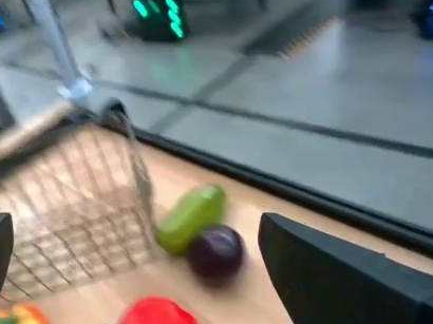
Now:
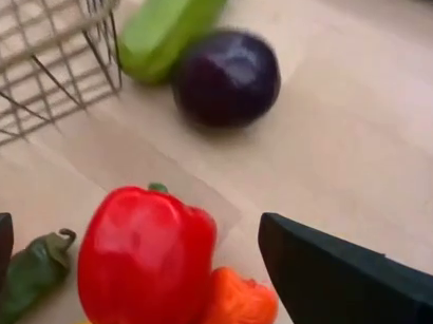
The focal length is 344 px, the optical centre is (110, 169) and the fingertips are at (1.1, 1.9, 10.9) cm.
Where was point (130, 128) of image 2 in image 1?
[162, 282]
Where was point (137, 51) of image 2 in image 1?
[165, 231]
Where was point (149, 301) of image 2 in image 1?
out of view
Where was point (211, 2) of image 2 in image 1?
[211, 211]
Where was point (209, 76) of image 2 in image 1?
[203, 246]
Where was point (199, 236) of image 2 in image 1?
out of view
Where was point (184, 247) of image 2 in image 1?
out of view
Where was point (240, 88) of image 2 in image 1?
[219, 253]
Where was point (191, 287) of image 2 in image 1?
out of view
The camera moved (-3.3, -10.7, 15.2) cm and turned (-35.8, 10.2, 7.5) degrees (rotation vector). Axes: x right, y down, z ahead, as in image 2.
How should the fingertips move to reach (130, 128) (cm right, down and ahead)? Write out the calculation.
Same point in image 1: (162, 282)
Lens distortion: small
Without the rotation = (162, 282) rotated by (35.8, -10.2, -7.5) degrees = (98, 56)
Disparity in y = 56 - 128 = -72 px
Pixels from centre = 56 - 169 = -113 px
Depth = (focal length · move down - pixels from centre · move ahead) / disparity = (344 · (-10.7) - (-113) · 15.2) / (-72) = (-3680.8 - (-1717.6)) / (-72) = -1963.2 / (-72) = 27.3 cm
Right of the camera = (x - centre x) · depth / focal length = (130 - 110) · 27.3 / 344 = 1.6 cm
Down from the camera = (y - centre y) · depth / focal length = (128 - 169) · 27.3 / 344 = -3.3 cm
From the fingertips = (right, down, depth) - fingertips = (1.6, -3.3, 27.3) - (1.1, 1.9, 10.9) = (0.5, -5.2, 16.4) cm
Is that point where the fingertips would close? no
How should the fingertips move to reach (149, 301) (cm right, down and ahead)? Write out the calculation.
Same point in image 1: out of view, so can't triangulate
Estimated depth ≈ 17.6 cm
Right of the camera = (x - centre x) · depth / focal length = (149 - 110) · 17.6 / 344 = 2.0 cm
Down from the camera = (y - centre y) · depth / focal length = (301 - 169) · 17.6 / 344 = 6.8 cm
From the fingertips = (right, down, depth) - fingertips = (2.0, 6.8, 17.6) - (1.1, 1.9, 10.9) = (0.9, 4.9, 6.7) cm
Is that point where the fingertips would close? no
